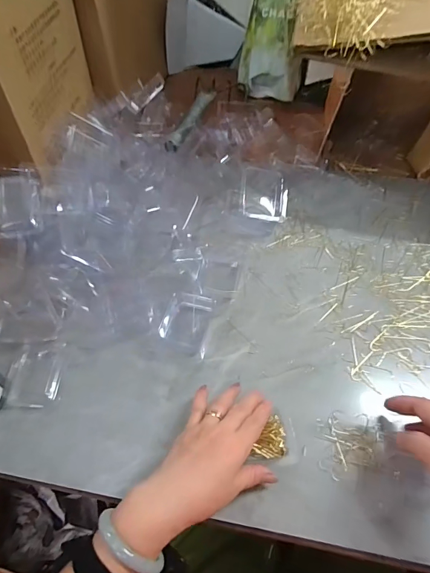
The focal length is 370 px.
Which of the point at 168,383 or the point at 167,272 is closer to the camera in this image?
the point at 168,383

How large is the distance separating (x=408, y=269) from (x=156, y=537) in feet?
1.625

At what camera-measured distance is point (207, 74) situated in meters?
1.018

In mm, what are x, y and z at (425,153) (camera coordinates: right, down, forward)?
(367, -227, 694)

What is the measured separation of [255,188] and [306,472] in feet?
1.600

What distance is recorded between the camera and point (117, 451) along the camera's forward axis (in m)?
0.394

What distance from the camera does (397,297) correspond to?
21.03 inches

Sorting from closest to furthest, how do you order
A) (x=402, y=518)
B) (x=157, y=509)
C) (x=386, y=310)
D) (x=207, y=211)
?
(x=157, y=509), (x=402, y=518), (x=386, y=310), (x=207, y=211)

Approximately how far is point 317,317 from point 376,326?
0.252 feet

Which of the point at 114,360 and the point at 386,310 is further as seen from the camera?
the point at 386,310

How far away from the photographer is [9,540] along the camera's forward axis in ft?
1.944

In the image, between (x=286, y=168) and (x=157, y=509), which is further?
(x=286, y=168)

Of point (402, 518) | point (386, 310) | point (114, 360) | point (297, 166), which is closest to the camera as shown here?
point (402, 518)

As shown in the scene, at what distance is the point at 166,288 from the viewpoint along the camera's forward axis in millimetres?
527

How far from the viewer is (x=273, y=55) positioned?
82.2cm

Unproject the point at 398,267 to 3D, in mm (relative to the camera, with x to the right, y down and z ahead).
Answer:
(273, -24, 570)

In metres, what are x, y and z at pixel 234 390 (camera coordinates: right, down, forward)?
(0.022, 0.121, 0.416)

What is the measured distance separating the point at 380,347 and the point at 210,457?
0.281 m

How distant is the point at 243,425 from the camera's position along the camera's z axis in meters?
0.355

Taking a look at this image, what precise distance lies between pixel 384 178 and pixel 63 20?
0.600 meters

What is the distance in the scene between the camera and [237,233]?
60.5cm

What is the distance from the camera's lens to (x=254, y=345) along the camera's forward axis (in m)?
0.481

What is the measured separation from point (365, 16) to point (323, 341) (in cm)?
40.2
